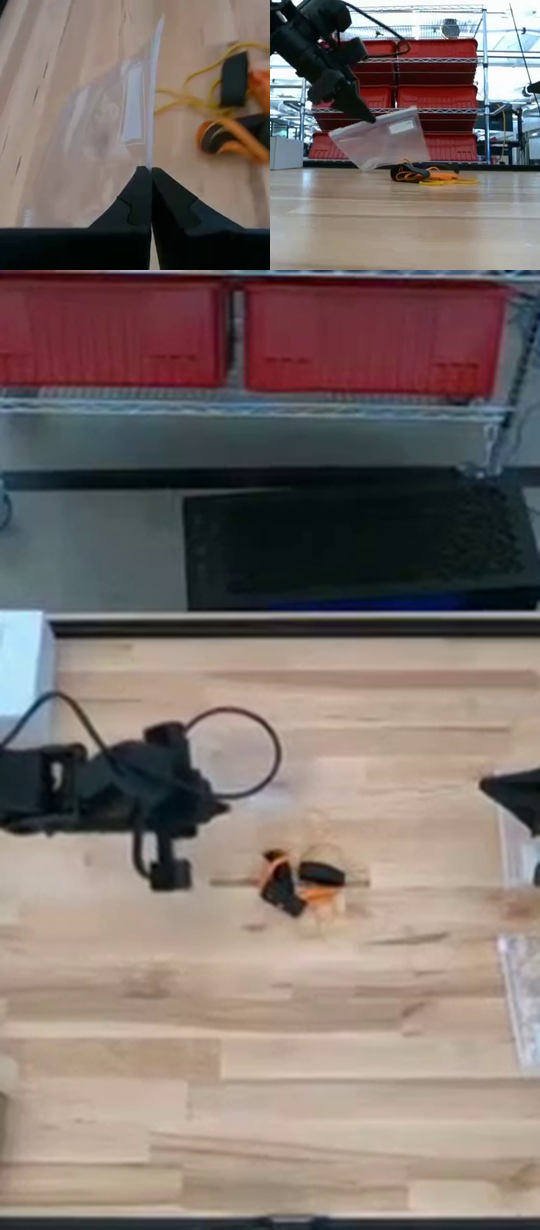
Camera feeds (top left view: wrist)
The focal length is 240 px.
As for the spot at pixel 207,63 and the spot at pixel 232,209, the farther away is the spot at pixel 207,63.
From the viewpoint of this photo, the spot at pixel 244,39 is 0.248 metres away.
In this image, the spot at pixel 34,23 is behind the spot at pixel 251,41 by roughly 0.127 metres.
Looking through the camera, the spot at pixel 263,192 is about 0.180 metres away.
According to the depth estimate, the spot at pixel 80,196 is 0.217 metres from the camera.
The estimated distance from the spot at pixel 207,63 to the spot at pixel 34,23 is 0.278 metres.
